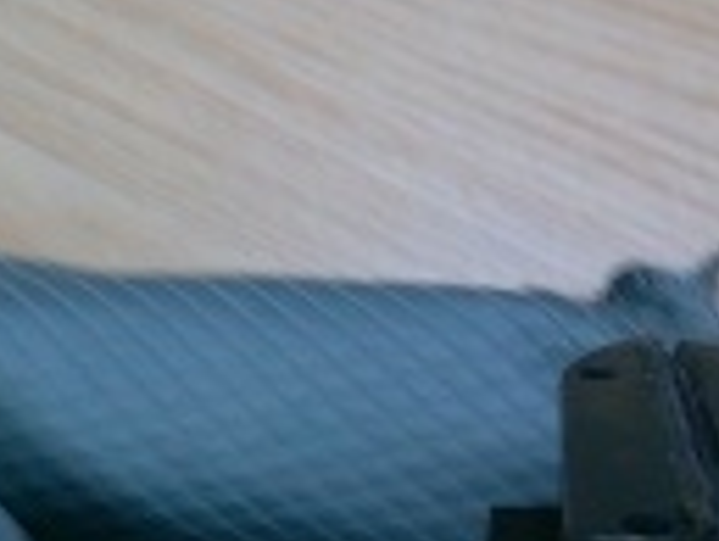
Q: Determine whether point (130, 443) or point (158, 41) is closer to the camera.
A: point (130, 443)
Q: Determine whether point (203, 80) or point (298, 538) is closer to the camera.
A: point (298, 538)
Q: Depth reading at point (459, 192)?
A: 0.163 m
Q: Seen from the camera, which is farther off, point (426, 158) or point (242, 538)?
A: point (426, 158)
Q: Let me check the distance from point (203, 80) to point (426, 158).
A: 0.038 m
